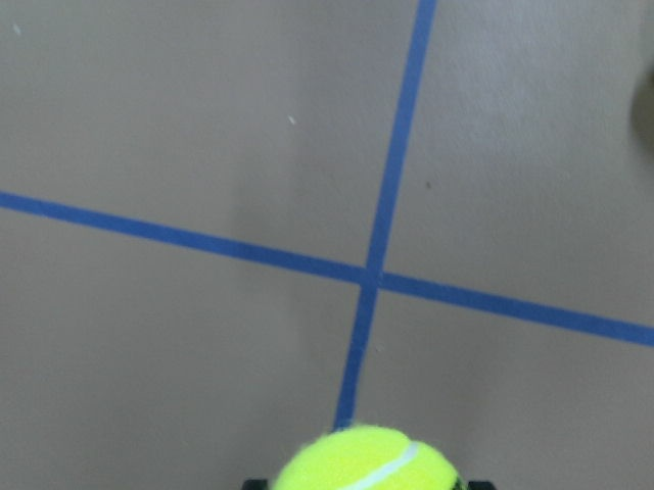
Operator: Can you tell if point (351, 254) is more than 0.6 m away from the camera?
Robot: nope
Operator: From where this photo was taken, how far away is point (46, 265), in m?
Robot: 0.298 m, roughly.
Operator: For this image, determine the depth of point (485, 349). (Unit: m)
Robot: Approximately 0.258 m.
